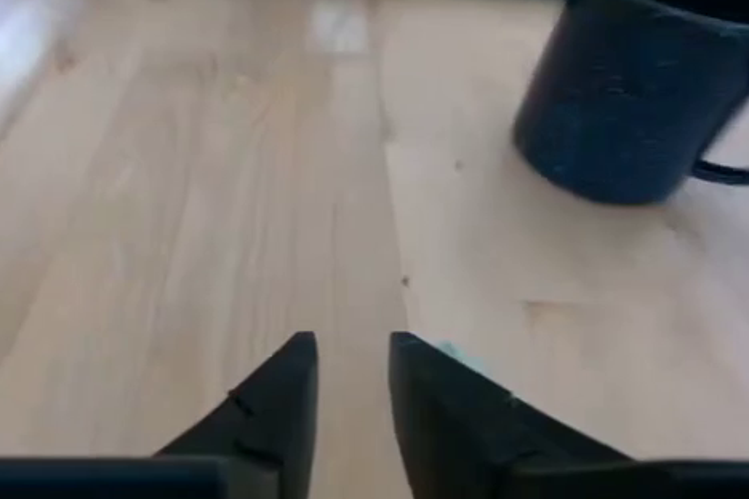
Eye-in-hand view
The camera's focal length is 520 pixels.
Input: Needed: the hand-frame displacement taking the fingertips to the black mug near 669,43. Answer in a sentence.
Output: It needs 127 mm to the right, 65 mm up and 112 mm forward.
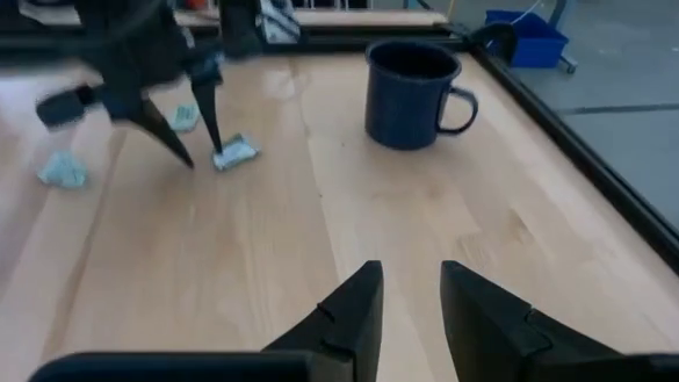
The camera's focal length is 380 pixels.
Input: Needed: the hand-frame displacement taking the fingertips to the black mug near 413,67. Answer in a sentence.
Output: It needs 35 mm to the right, 58 mm up and 353 mm forward.
